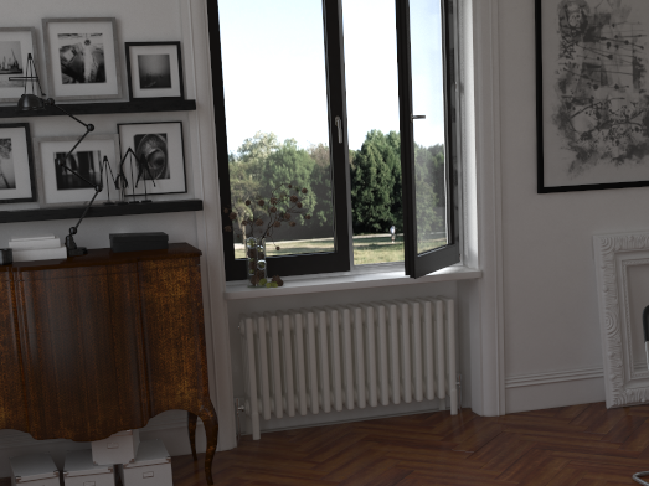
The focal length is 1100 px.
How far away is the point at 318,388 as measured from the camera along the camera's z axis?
21.7ft

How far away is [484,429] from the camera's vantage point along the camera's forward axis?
635 centimetres

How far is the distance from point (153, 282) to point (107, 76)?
1.18 meters

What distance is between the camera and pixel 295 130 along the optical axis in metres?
6.48

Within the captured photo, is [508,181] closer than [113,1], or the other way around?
[113,1]

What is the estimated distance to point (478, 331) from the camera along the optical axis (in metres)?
6.62

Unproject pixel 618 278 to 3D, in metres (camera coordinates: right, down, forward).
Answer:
(1.82, 0.22, 6.75)

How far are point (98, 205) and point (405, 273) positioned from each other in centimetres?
170

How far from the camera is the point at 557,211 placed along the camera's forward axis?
6.67 m

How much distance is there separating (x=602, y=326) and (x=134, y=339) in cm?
295

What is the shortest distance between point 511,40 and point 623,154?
3.28 feet

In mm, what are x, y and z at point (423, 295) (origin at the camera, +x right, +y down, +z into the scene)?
(623, 332, 6890)

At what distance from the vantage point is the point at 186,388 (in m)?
5.49

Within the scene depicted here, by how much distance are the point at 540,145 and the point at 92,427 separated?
3.08 m

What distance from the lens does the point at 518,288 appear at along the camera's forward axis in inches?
261

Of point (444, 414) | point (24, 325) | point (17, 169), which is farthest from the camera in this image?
point (444, 414)

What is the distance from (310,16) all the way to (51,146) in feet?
5.51

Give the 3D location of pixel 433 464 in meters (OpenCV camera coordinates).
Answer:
(0.58, 1.17, 5.74)

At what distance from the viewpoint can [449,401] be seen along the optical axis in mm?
6971

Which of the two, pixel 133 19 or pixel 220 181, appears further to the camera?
pixel 220 181

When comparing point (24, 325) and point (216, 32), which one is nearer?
point (24, 325)

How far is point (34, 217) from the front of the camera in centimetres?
569

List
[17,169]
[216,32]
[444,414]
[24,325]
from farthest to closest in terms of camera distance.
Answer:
[444,414], [216,32], [17,169], [24,325]
